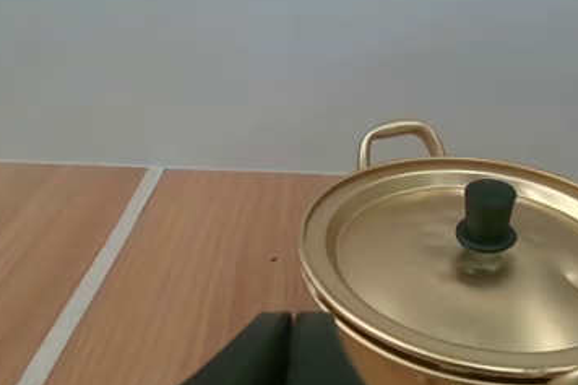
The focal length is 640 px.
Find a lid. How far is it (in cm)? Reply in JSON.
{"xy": [479, 268], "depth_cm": 27.3}
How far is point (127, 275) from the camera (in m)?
0.381
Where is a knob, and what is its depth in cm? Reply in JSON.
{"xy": [487, 233], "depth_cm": 28.3}
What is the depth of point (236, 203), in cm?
46.0
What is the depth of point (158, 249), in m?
0.406
